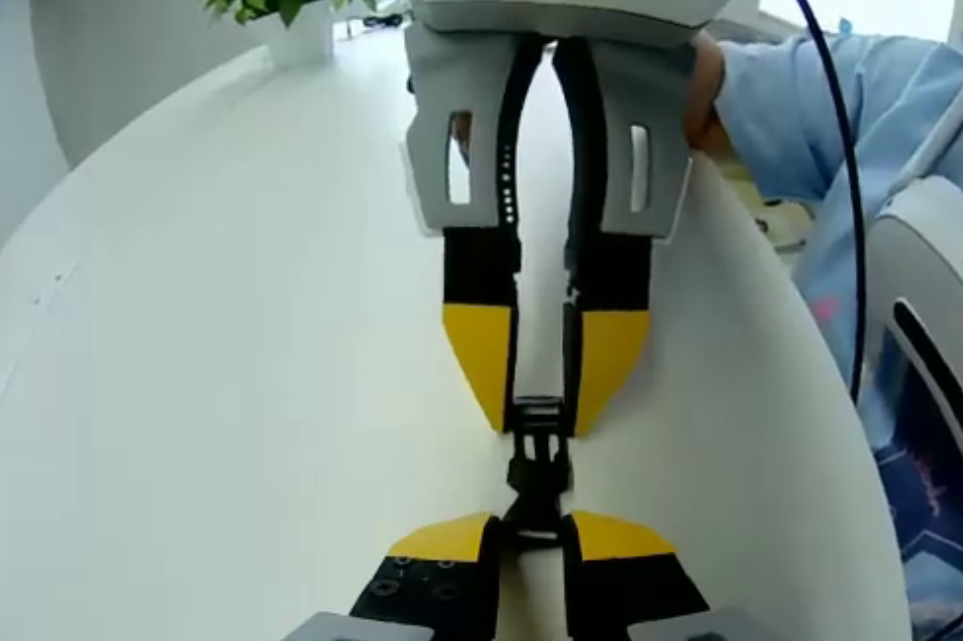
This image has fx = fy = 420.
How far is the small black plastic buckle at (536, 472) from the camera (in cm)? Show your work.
Real size: about 2.1 cm
Edge pixels: (507, 471), (570, 475)
Apparent size = sqrt((570 - 507)^2 + (475 - 471)^2) = 63 px
Depth = focal length * real size / apparent size = 420 * 2.1 / 63 = 14.0 cm
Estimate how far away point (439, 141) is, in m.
0.108
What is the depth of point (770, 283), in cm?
20.7
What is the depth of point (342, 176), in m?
0.279
